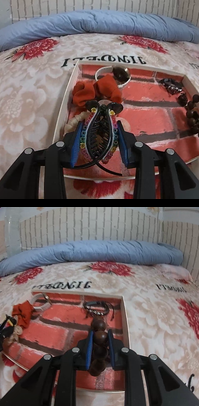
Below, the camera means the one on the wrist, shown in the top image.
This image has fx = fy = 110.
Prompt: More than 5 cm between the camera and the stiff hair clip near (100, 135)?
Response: yes

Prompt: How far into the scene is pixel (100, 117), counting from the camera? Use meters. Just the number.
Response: 0.120

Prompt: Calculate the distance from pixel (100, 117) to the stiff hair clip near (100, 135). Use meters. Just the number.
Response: 0.019

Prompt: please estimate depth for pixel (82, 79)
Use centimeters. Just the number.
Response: 24.5

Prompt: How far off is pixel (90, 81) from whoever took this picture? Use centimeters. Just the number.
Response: 24.1

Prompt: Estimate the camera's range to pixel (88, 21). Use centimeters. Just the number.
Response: 50.0

